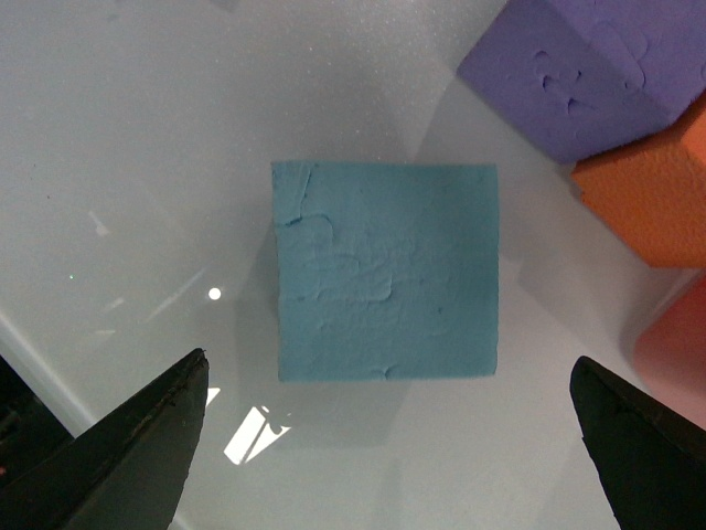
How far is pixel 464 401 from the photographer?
0.189m

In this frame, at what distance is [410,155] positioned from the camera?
0.592 feet

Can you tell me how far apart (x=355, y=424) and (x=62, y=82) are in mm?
177

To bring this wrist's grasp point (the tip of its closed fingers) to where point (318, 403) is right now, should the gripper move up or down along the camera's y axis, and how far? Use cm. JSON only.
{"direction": "down", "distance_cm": 3.3}

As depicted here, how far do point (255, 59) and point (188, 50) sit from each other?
26 mm

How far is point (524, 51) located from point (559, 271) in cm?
9.5

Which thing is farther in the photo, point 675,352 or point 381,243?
point 675,352

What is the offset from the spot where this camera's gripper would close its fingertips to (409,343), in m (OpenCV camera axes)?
(0.008, -0.002, 0.021)

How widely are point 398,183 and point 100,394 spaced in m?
0.143

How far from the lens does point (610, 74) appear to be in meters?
0.123

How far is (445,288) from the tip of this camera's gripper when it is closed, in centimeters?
3.3

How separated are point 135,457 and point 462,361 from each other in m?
0.085

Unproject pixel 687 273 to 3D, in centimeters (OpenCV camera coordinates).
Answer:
(14.8, 0.1, 19.2)

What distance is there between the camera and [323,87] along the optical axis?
0.176 m

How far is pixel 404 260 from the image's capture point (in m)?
0.121

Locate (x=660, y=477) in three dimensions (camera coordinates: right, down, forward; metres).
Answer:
(0.053, 0.036, 0.075)

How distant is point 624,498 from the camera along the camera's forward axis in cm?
8.3

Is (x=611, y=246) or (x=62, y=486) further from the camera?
(x=611, y=246)

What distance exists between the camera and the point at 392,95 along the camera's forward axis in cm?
17.9

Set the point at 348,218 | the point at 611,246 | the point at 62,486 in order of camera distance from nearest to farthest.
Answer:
the point at 62,486
the point at 348,218
the point at 611,246

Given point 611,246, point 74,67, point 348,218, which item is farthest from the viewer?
point 611,246

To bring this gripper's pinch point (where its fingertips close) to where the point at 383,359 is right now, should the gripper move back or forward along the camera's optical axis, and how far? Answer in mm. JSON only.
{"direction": "forward", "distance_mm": 21}

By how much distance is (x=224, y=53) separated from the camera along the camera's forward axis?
171 millimetres

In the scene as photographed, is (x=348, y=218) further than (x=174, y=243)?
No

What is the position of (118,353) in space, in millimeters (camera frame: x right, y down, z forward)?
(-92, 33, 171)

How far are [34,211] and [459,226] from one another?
0.157 meters

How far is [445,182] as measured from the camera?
122 millimetres
